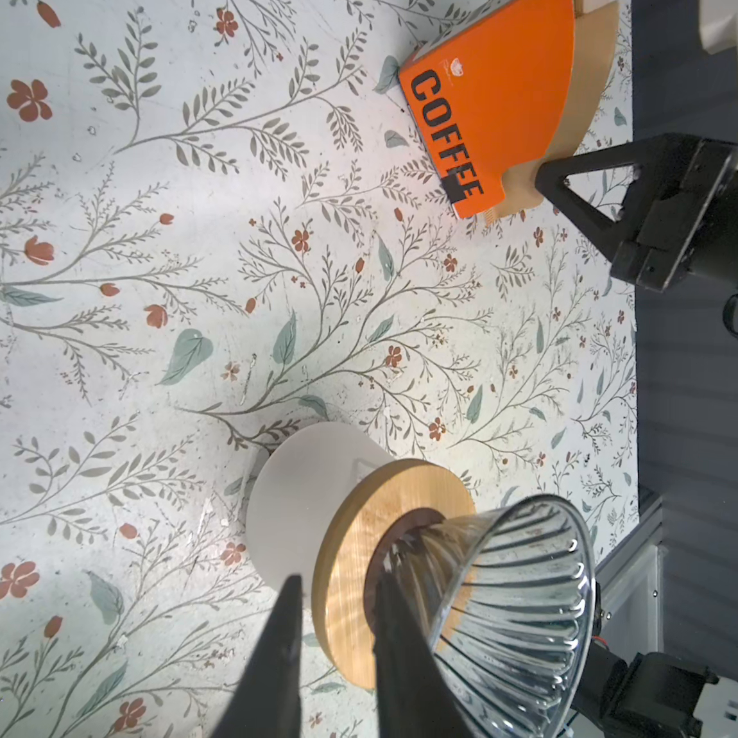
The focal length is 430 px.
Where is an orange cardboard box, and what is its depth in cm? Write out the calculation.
Pixel: (502, 86)
Endpoints: (475, 12), (572, 153)
Size in pixels = √((572 - 475)² + (153 - 12)²) = 171 px
Actual size ≈ 9.9 cm
Depth = focal length × actual size / size in pixels = 430 × 9.9 / 171 = 24.9 cm
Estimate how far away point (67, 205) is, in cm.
19.9
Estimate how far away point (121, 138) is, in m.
0.21
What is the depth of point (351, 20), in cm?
28.0
